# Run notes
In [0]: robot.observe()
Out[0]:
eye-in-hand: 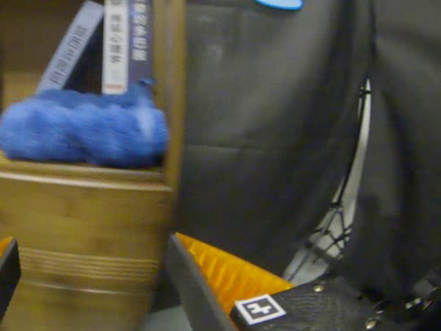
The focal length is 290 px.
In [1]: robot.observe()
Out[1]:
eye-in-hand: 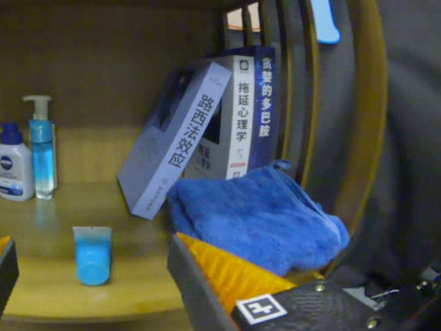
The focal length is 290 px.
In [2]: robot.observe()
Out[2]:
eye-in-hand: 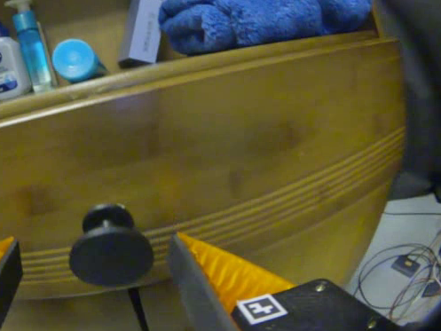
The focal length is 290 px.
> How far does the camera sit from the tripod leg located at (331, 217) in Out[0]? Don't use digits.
Forty-three inches.
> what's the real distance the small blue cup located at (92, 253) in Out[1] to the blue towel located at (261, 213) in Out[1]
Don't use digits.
Seven inches.
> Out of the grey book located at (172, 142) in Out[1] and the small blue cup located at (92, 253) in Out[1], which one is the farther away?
The grey book.
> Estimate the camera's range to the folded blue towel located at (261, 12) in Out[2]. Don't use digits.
Seven inches.
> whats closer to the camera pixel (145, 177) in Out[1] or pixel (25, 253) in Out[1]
Pixel (25, 253) in Out[1].
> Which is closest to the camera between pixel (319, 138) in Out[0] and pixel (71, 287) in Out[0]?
Pixel (71, 287) in Out[0].
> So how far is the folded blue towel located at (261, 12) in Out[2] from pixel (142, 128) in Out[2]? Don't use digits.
Five inches.
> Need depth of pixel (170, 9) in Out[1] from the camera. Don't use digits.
Eighteen inches.
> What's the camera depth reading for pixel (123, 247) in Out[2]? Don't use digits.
Five inches.
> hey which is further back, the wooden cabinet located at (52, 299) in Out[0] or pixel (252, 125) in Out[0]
Pixel (252, 125) in Out[0].
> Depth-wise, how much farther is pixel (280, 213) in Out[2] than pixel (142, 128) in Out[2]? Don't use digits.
Two inches.
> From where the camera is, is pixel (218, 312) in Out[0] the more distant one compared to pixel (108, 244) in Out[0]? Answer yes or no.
No.
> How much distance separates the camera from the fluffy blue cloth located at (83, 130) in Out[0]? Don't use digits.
Nine inches.
